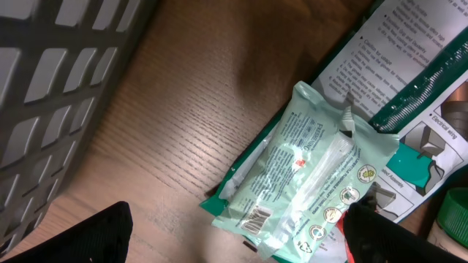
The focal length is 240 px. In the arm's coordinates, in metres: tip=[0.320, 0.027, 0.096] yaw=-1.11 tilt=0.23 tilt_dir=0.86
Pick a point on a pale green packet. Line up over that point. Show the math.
Pale green packet: at (317, 166)
Where the gripper would land: (246, 140)
Error right in the image ≈ 0.051 m
Error up in the image ≈ -0.006 m
Image right, in the arm's axes = (cos(yaw), sin(yaw)) = (cos(-1.11), sin(-1.11)) = (0.445, -0.896)
Image up, in the arm's axes = (-sin(yaw), cos(yaw)) = (0.896, 0.445)
Move = error right × image right + error up × image up = 0.051 × (0.445, -0.896) + (-0.006) × (0.896, 0.445) = (0.017, -0.048) m
Target = tip + move = (0.320, 0.027) + (0.017, -0.048) = (0.337, -0.021) m
Length of the move = √(0.017² + (-0.048)²) = 0.051 m
Already lined up (within 0.02 m)? 0.051 ≥ 0.02, so no
